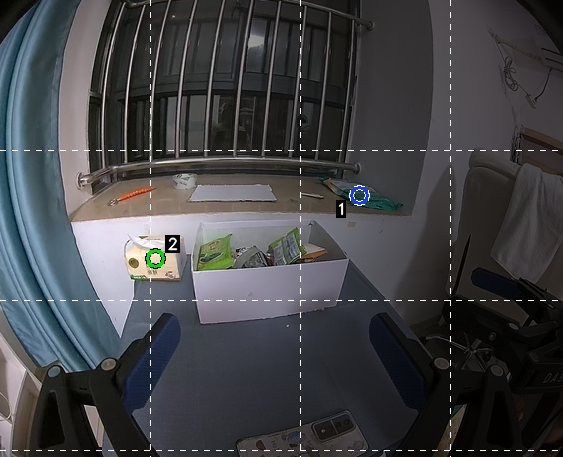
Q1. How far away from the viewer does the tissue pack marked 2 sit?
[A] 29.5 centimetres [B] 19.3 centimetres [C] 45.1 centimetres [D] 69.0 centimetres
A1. C

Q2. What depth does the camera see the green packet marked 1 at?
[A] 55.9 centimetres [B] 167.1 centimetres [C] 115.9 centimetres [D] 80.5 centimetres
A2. D

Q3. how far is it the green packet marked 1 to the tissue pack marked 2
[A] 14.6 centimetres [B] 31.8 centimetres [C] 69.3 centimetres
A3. C

